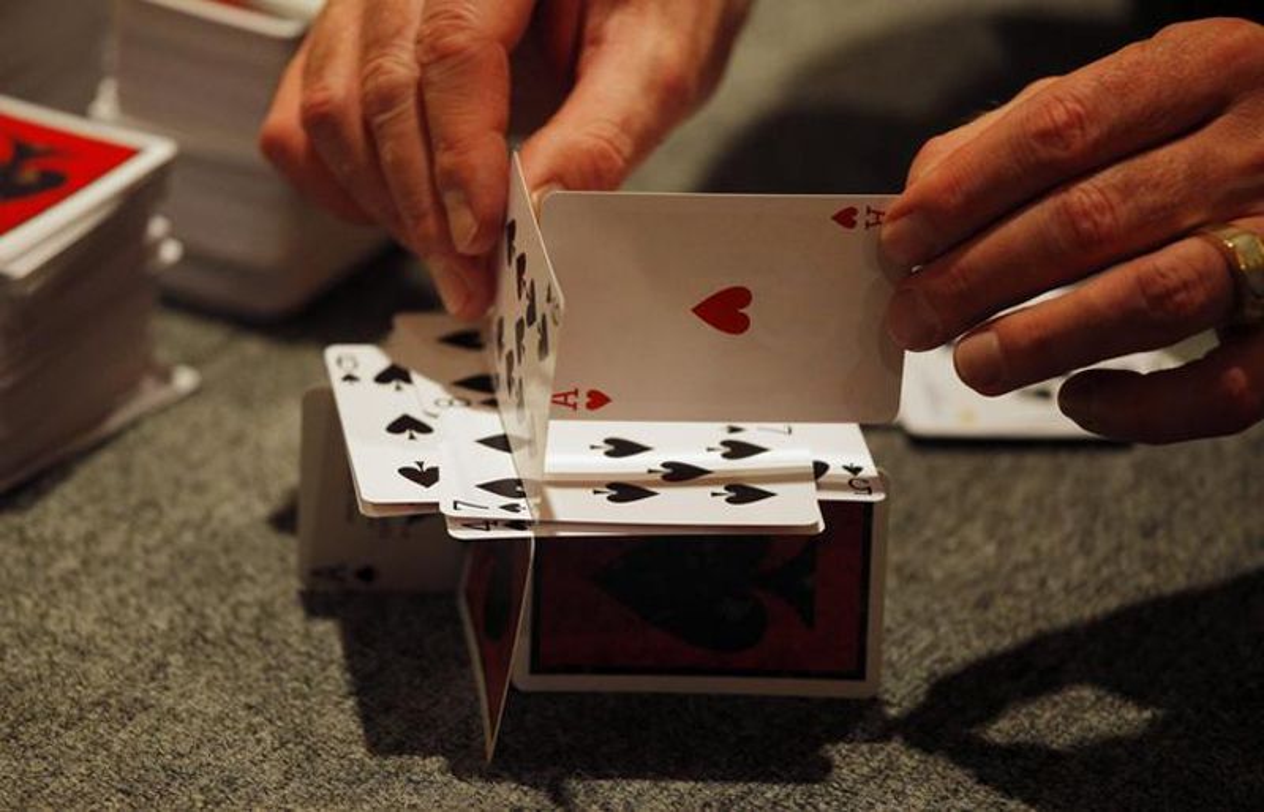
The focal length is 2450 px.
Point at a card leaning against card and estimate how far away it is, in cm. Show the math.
Pixel: (721, 307)
Edge pixels: (563, 291), (882, 326)
Size in pixels = √((882 − 563)² + (326 − 291)²) = 321 px
Real size ≈ 7.6 cm
Depth = focal length × real size ÷ size in pixels = 2450 × 7.6 ÷ 321 = 58.0 cm
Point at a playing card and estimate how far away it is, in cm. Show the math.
Pixel: (631, 479)
Edge pixels: (444, 466), (814, 488)
Size in pixels = √((814 − 444)² + (488 − 466)²) = 371 px
Real size ≈ 8.9 cm
Depth = focal length × real size ÷ size in pixels = 2450 × 8.9 ÷ 371 = 58.8 cm
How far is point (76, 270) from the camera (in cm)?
67.7
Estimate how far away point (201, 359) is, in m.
0.758
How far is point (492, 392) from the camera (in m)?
0.629
